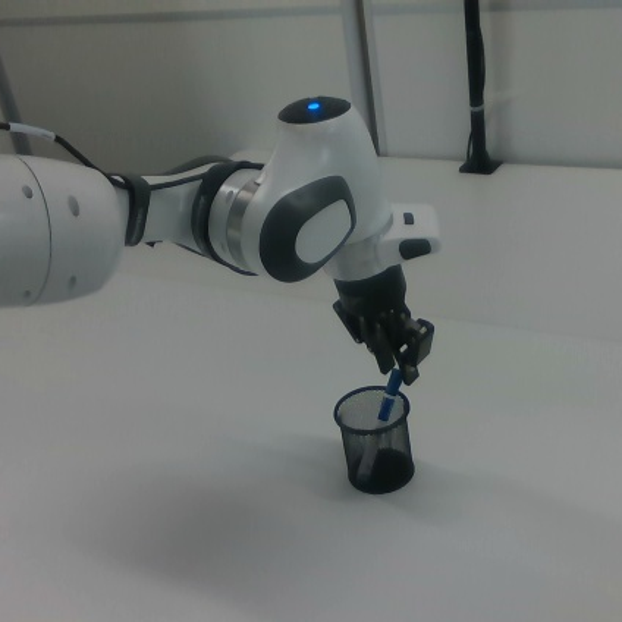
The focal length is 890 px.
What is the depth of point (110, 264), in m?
0.660
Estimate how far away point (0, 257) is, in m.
0.598
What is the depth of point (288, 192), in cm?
79.5
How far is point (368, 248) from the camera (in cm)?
89.1
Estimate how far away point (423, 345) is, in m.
0.977
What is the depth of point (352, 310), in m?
0.958
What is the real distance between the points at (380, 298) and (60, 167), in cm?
39.3
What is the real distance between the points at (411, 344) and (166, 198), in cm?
30.8
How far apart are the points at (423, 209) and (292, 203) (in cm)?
18.7
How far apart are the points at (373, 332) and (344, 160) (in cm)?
25.2
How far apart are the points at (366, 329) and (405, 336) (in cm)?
4.6
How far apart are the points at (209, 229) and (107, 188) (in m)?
0.183
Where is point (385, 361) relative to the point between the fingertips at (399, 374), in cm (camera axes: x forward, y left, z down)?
0.1, 1.8, -1.6
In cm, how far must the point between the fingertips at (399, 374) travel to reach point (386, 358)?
2.5
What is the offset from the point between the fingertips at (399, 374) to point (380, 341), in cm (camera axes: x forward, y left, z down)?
-1.6, 2.3, -4.0
